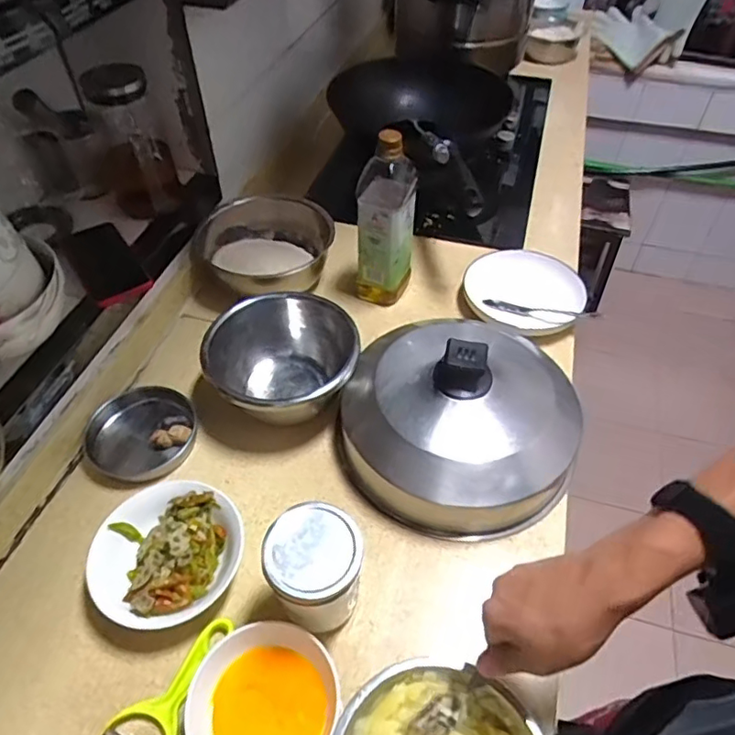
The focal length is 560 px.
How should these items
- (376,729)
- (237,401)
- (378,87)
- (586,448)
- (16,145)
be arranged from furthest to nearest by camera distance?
(586,448)
(378,87)
(16,145)
(237,401)
(376,729)

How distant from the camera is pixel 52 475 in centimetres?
66.6

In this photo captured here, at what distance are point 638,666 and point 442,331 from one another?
52.9 cm

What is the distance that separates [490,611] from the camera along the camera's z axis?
42.6 centimetres

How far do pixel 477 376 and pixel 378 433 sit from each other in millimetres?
127

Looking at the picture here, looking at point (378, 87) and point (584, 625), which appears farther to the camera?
point (378, 87)

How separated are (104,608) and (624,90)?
2.027 m

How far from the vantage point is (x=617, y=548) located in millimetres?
385

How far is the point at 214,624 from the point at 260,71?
1047 millimetres

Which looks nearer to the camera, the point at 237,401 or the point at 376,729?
the point at 376,729

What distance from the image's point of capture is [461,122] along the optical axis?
1157mm

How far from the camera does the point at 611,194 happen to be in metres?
2.012

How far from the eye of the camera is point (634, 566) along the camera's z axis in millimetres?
367

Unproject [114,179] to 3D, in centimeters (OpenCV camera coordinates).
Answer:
(-37.6, -28.0, 83.5)

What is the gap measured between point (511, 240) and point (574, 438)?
1690mm

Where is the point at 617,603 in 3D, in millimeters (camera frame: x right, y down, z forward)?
(162, 153, 365)

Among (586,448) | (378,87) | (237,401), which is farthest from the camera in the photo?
(586,448)

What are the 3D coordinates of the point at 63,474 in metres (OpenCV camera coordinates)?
(-0.366, 0.129, 0.678)

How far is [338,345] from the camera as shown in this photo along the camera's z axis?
2.620 feet

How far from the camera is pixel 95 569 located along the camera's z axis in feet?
1.874

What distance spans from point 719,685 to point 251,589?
1.481 ft

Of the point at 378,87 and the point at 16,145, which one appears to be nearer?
the point at 16,145

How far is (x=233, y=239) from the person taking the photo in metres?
0.975
